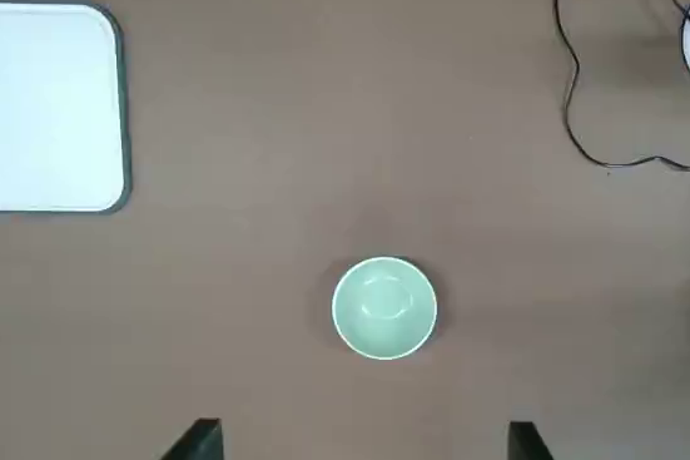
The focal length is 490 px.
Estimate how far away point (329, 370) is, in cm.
62.7
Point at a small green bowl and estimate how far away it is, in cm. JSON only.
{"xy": [385, 298], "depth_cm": 60.1}
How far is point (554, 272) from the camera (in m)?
0.61
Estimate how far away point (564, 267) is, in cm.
60.8
